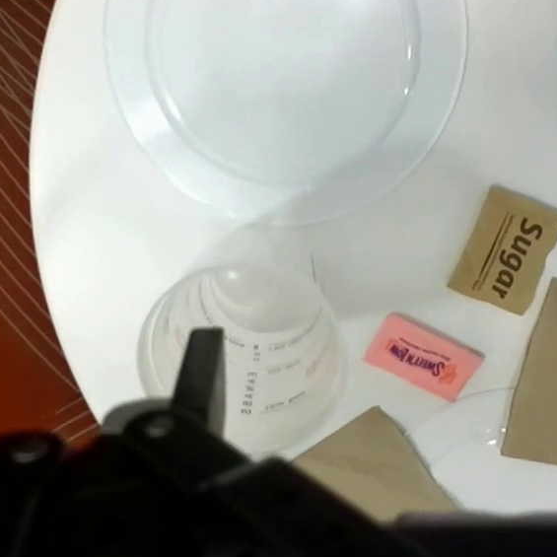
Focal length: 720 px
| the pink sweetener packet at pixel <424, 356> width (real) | 3.6 cm |
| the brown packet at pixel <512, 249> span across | 4.6 cm |
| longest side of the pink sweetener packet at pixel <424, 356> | 6.2 cm |
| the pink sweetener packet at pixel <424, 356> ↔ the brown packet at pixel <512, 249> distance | 8.0 cm |
